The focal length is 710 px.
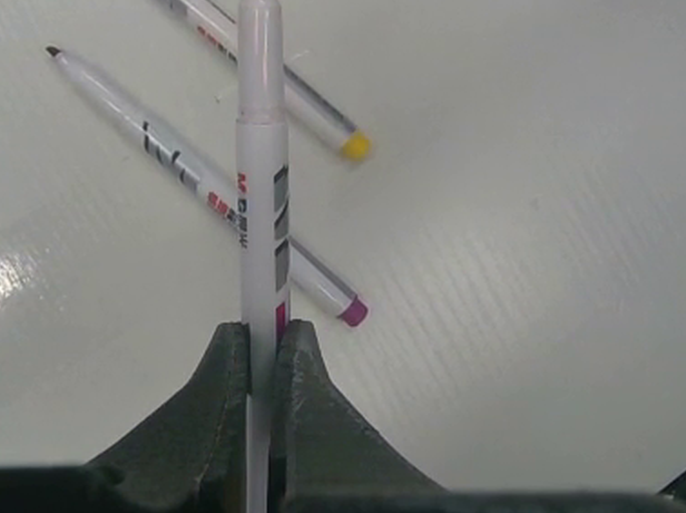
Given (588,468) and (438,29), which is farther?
(588,468)

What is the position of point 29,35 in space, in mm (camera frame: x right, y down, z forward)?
(-97, -68, 209)

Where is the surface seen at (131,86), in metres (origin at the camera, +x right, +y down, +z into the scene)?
(-0.067, -0.054, 0.219)

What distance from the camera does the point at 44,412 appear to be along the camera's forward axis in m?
0.219

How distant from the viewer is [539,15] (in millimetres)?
256

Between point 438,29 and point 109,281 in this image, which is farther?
point 438,29

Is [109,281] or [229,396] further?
[109,281]

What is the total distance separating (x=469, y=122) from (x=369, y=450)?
186mm

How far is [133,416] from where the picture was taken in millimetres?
227

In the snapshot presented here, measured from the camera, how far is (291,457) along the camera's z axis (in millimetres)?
81

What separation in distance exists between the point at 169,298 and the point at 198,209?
30 millimetres

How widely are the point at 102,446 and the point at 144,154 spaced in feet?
0.309

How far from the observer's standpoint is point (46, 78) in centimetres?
21.2

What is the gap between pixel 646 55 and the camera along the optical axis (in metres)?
0.269

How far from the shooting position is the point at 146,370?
22.7cm

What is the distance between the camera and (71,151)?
0.707 ft

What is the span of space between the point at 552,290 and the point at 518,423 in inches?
1.98
